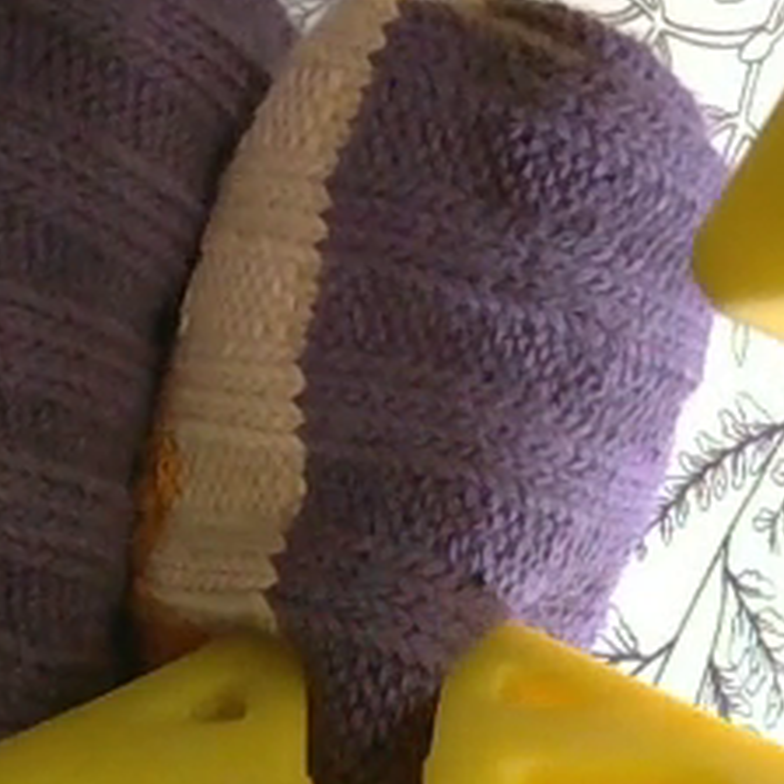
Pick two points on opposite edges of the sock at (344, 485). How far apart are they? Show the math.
Real size ≈ 3.3 cm
Edges: (160, 418), (614, 583)
Size in pixels = sqrt((614 - 160)^2 + (583 - 418)^2) = 483 px
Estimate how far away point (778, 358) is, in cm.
14.9
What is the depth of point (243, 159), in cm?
9.1
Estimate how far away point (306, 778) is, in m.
0.07
